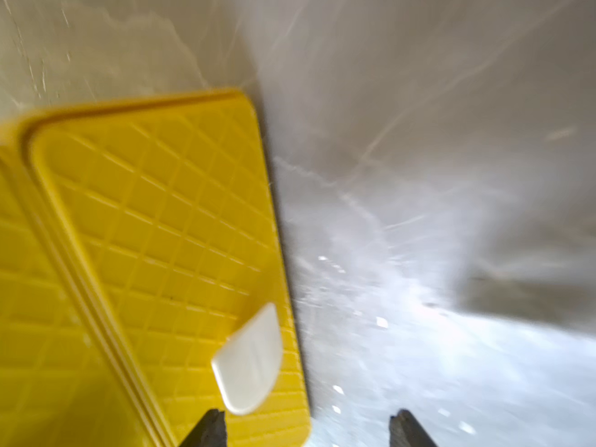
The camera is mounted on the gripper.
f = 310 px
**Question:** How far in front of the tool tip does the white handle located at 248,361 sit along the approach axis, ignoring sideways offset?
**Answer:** 31 mm

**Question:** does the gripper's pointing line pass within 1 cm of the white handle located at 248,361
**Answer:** no

